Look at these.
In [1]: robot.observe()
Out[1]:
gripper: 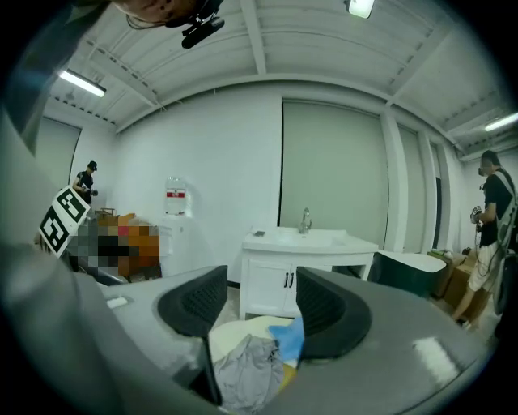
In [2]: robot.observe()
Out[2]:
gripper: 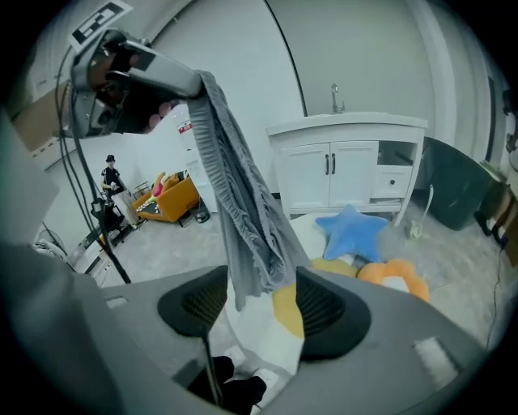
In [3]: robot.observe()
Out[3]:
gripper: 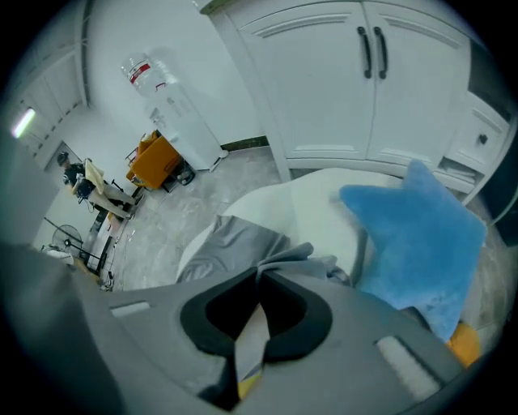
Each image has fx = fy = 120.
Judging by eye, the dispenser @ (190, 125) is 2.8 feet from the camera.
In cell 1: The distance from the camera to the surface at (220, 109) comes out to 4.2 feet.
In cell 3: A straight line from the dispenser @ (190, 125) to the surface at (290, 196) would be 3.6 feet long.
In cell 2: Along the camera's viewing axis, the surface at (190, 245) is 3.9 feet out.
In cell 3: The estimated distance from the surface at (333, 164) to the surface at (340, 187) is 0.3 feet.
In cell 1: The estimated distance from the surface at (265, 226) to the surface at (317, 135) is 3.9 feet.
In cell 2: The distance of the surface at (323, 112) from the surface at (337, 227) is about 3.3 feet.
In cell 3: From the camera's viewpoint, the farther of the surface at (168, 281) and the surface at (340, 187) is the surface at (168, 281).
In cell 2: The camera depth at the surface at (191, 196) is 5.2 feet.
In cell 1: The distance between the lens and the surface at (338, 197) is 4.0 feet.
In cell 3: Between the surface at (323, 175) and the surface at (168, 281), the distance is 3.3 feet.
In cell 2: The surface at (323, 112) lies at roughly 2.8 feet from the camera.
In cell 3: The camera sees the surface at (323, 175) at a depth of 1.2 feet.
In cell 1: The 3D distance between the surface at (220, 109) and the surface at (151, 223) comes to 6.2 feet.
